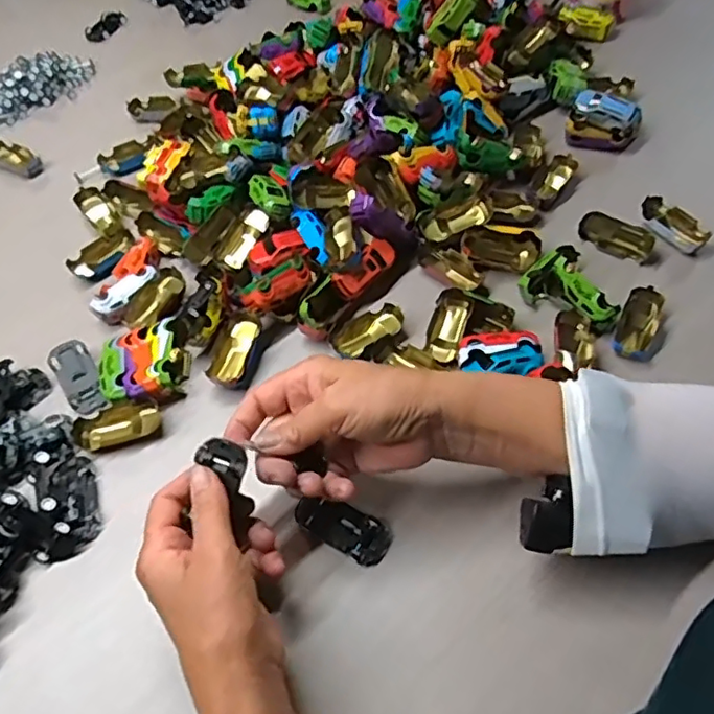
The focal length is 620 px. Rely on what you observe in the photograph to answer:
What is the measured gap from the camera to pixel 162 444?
1.585 ft

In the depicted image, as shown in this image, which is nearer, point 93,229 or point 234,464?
point 234,464

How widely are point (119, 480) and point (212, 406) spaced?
0.088m

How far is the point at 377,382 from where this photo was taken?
366 millimetres

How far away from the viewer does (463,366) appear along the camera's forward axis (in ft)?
1.553

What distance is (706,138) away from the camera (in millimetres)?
670

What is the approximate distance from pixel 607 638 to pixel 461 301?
267 mm

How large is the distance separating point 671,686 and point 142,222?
0.549 meters

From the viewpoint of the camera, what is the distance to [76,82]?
30.16 inches

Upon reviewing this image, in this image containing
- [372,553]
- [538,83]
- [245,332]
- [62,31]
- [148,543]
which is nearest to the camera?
[148,543]

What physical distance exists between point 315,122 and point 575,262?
0.293m

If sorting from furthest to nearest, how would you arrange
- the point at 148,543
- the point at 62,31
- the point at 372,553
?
the point at 62,31, the point at 372,553, the point at 148,543

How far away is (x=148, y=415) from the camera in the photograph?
19.03 inches

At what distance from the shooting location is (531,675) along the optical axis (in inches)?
14.86

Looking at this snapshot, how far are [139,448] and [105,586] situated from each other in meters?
0.103

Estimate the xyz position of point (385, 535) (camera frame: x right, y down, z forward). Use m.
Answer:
(0.019, 0.121, 0.423)

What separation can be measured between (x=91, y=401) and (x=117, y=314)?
8.1 centimetres

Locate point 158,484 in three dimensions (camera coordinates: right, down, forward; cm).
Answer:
(-14.8, 9.5, 46.7)

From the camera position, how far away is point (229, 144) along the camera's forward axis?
1.986ft

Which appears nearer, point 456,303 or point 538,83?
point 456,303

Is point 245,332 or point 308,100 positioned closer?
point 245,332

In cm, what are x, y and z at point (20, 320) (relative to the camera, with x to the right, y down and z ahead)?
(-30.1, -3.3, 56.2)

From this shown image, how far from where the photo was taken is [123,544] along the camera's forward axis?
1.444ft
